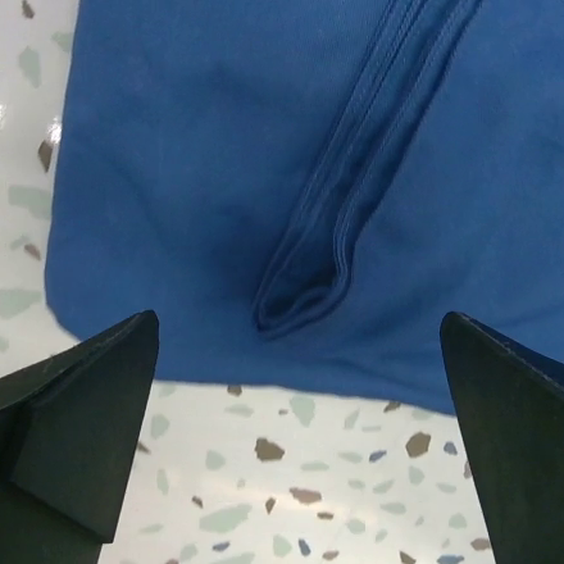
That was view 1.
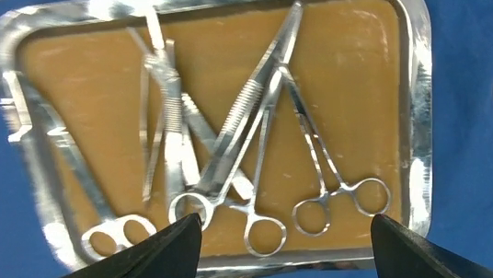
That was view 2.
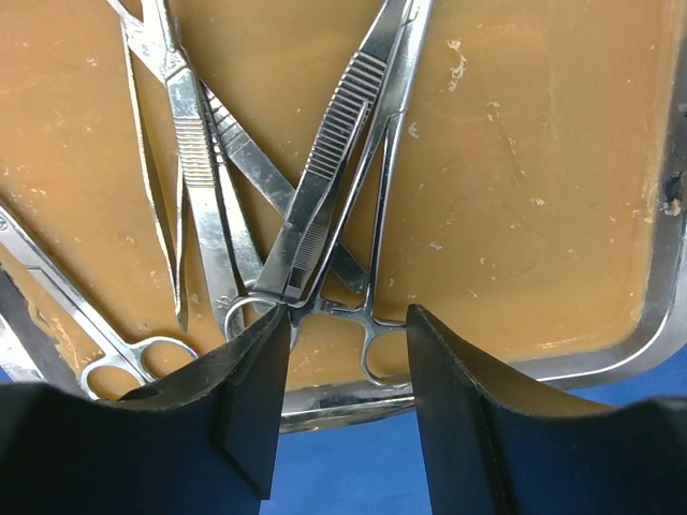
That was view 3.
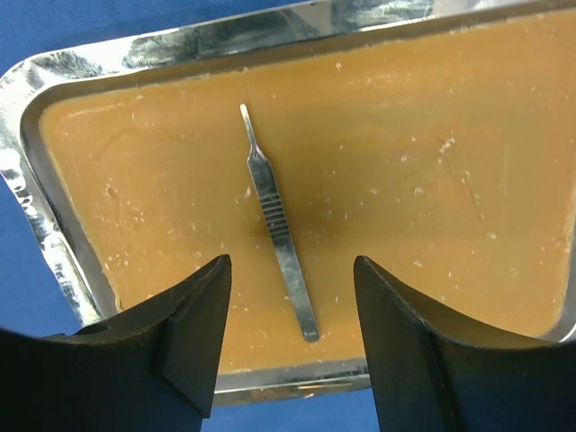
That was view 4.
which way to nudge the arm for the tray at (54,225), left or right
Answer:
Left
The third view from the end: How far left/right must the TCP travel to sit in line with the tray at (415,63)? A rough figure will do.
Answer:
Right: 7 cm
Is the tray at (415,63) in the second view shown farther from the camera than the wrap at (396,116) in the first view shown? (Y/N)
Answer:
Y
